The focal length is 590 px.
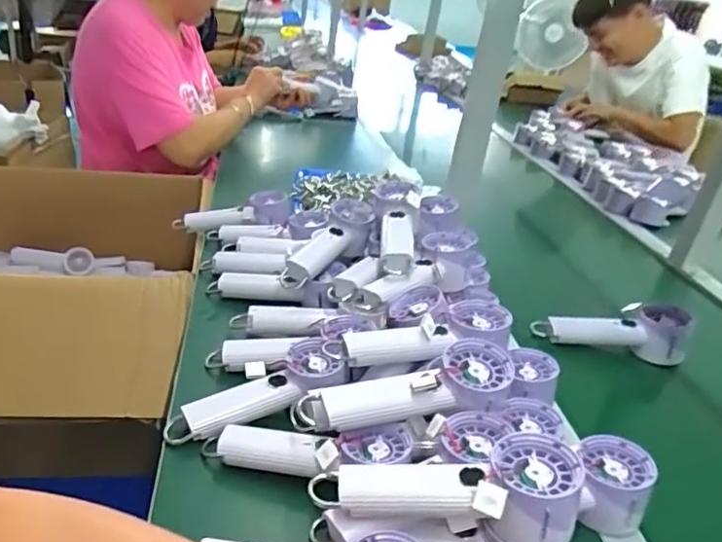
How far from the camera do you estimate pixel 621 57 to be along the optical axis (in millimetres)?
2175

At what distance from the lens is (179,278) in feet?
2.912

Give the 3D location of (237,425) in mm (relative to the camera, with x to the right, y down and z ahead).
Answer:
(-121, 152, 566)

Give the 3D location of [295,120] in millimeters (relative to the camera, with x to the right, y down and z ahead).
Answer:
(-211, -472, 1872)

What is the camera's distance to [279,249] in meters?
0.885

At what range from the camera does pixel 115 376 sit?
34.77 inches

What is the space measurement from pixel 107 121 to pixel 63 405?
0.684 metres

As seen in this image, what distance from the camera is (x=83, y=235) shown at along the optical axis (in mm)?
1354

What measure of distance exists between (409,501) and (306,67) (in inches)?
94.48

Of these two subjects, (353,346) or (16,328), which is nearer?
(353,346)

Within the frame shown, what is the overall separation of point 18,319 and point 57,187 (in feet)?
1.734

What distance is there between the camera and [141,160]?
1.314 meters

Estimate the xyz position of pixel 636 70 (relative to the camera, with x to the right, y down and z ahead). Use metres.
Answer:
(0.925, -0.679, 2.178)

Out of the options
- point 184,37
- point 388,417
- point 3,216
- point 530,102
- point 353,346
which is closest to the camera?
point 388,417

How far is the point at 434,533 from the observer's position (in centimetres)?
47.8

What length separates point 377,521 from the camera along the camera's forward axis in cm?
45.2

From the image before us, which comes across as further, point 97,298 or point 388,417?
point 97,298

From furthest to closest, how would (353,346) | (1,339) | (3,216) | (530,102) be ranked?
1. (530,102)
2. (3,216)
3. (1,339)
4. (353,346)

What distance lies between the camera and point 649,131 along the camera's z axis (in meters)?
2.121

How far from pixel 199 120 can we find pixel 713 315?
107.2cm

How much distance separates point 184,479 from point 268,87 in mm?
1134

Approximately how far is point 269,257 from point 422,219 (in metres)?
0.241

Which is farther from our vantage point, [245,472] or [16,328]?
[16,328]
